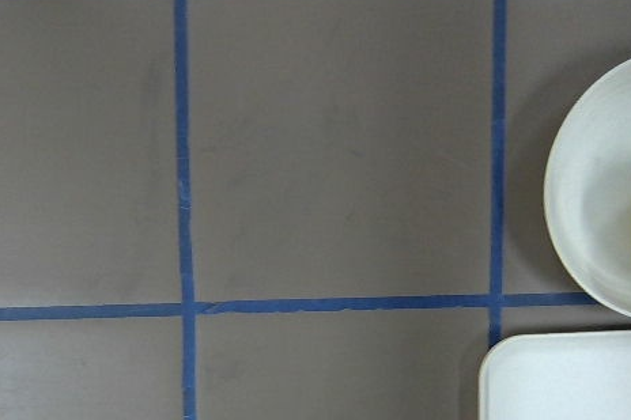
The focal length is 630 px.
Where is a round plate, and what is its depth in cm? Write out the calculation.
Pixel: (611, 147)
Opposite edges: (607, 74), (607, 305)
Apparent span = 305 - 74 = 231 px
Real span: about 16.7 cm
Distance = focal length * real span / apparent span = 630 * 16.7 / 231 = 45.5 cm
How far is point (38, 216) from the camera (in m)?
0.48
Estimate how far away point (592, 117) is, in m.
0.47
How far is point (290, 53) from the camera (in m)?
0.47
